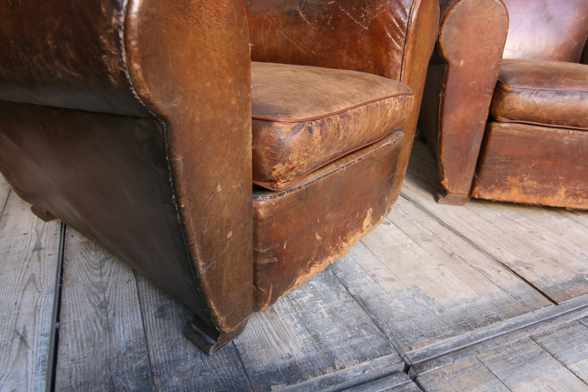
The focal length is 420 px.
1. how long the chair base skirt located at (320, 218) in real life
Report lengths in centimetres.
Approx. 52 cm.
2. Between the leather seat cushion located at (317, 117) and the chair base skirt located at (320, 218), which is nearer the lens?
The leather seat cushion.
